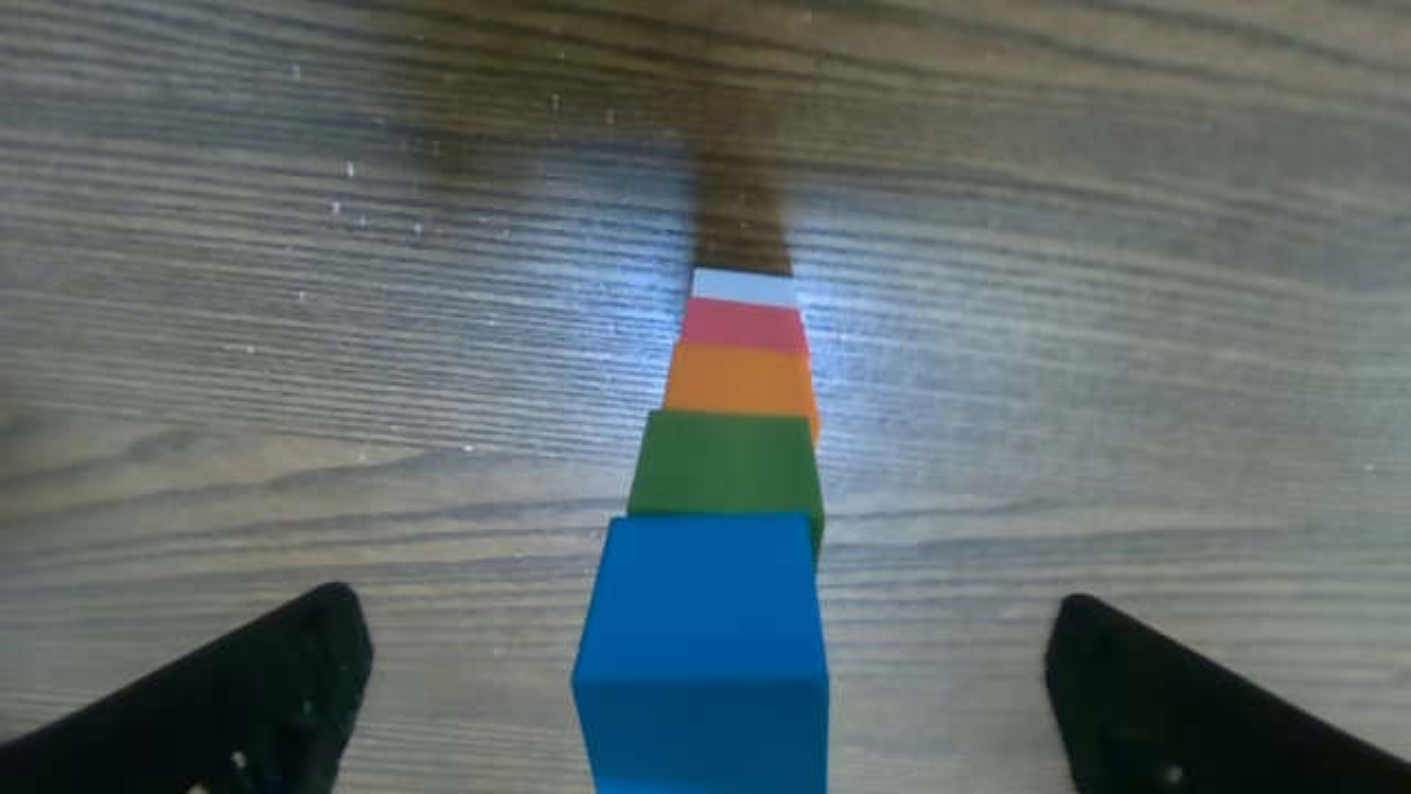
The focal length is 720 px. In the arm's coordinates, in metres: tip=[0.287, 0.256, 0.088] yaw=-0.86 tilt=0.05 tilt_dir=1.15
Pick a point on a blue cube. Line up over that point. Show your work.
Blue cube: pixel (706, 642)
Where the gripper would land: (704, 626)
Offset right in the image ≈ 0.001 m
Offset up in the image ≈ 0.012 m, after correcting for the viewing angle (in raw pixels, the point is below the landing spot)
Image right, in the arm's axes = (cos(yaw), sin(yaw)) = (cos(-0.86), sin(-0.86)) = (0.652, -0.758)
Image up, in the arm's axes = (-sin(yaw), cos(yaw)) = (0.758, 0.652)
Move = offset right * image right + offset up * image up = 0.001 * (0.652, -0.758) + 0.012 * (0.758, 0.652) = (0.010, 0.007) m
Goal = tip + move = (0.287, 0.256) + (0.010, 0.007) = (0.297, 0.263) m
Length of the move = sqrt(0.010^2 + 0.007^2) = 0.012 m
Lined up already (within 0.02 m)? 0.012 < 0.02, so yes
